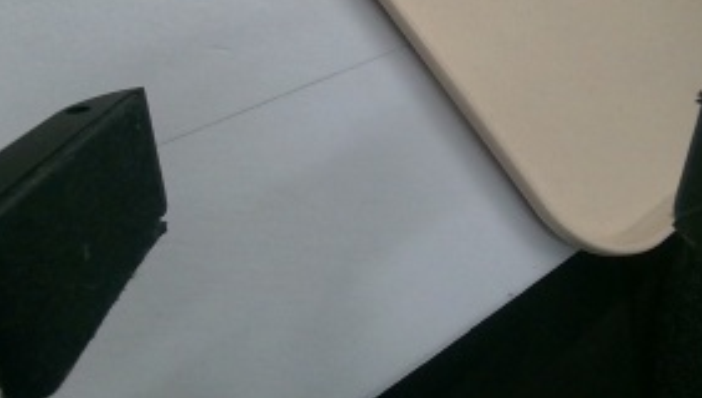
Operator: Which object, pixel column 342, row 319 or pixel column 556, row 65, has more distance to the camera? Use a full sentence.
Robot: Comparing pixel column 556, row 65 and pixel column 342, row 319, the more distant object is pixel column 556, row 65.
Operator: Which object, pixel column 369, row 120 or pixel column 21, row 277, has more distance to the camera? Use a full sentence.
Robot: Comparing pixel column 21, row 277 and pixel column 369, row 120, the more distant object is pixel column 369, row 120.
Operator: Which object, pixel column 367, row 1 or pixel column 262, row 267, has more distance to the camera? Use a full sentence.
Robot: Comparing pixel column 262, row 267 and pixel column 367, row 1, the more distant object is pixel column 367, row 1.
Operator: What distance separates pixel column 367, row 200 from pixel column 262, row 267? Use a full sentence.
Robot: The 3D distance between pixel column 367, row 200 and pixel column 262, row 267 comes to 4.3 centimeters.
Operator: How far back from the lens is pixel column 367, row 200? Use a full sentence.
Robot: The photo places pixel column 367, row 200 at a depth of 19.3 centimeters.
